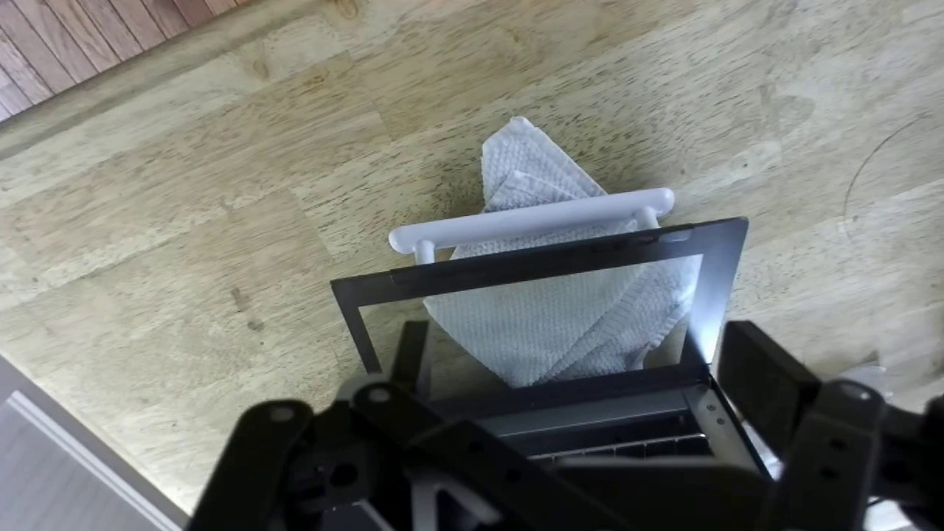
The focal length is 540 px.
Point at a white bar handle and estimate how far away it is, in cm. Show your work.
Pixel: (532, 222)
Endpoints: (393, 248), (673, 203)
Size in pixels = √((673 - 393)² + (248 - 203)²) = 284 px
True size ≈ 19.7 cm
Depth = focal length × true size / size in pixels = 540 × 19.7 / 284 = 37.5 cm
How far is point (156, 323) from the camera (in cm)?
43.1
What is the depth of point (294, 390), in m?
0.477
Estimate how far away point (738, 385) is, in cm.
14.9
